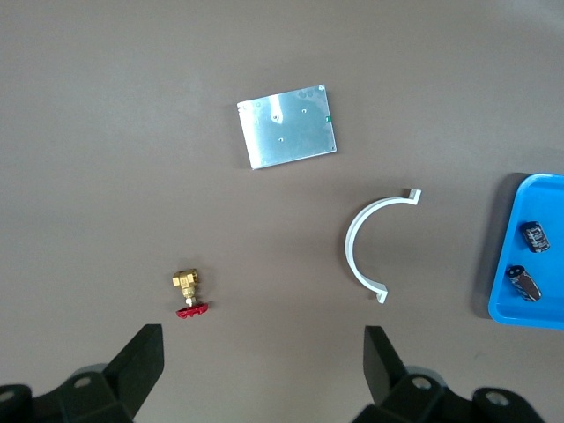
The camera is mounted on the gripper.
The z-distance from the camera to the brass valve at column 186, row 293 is 562 millimeters.
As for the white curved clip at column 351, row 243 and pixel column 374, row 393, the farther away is the white curved clip at column 351, row 243.
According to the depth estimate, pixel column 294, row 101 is 495 millimeters from the camera.
